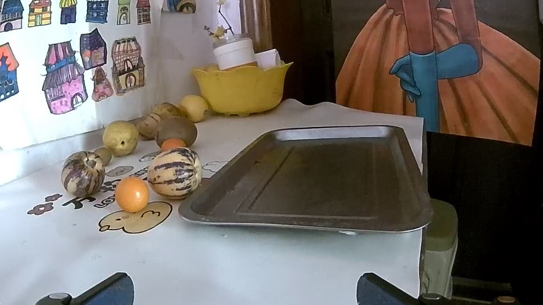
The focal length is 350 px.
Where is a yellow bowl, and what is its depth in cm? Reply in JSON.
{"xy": [241, 87], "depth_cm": 64.2}
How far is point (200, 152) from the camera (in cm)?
48.6
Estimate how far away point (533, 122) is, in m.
0.680
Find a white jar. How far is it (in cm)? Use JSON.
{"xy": [234, 53], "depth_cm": 65.2}
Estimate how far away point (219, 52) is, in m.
0.660
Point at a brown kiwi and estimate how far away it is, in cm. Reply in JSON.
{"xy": [177, 131], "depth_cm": 47.0}
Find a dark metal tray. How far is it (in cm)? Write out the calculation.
Location: (310, 180)
Edges: (209, 179), (424, 179)
Apparent size = 424 - 209 = 215 px
Physical size ≈ 21.0 cm
Depth = focal length · physical size / apparent size = 350 · 21.0 / 215 = 34.2 cm
